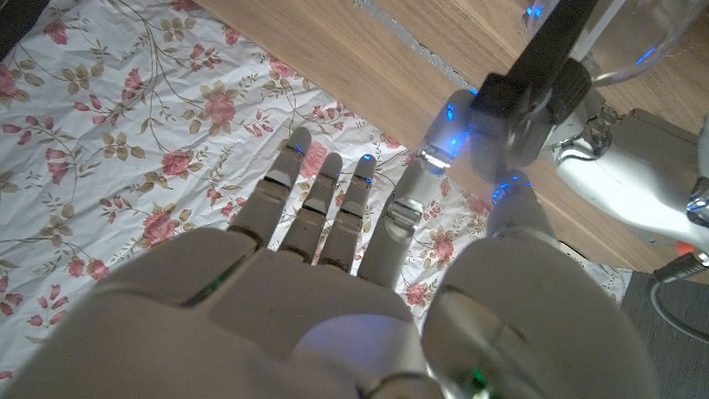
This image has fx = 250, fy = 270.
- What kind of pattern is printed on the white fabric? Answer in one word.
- Floral
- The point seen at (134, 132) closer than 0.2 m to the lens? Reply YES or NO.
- NO
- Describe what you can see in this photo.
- A pale robot hand with its fingers extended fills the lower part of the view, with its index finger and thumb at a dark object. Behind it are a white cloth printed with pink flowers and a wooden surface. At the right there are a clear, rounded object, part of another pale robotic-looking device and a cable.
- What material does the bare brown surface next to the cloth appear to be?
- Wood
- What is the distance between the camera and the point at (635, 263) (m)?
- 0.609 m
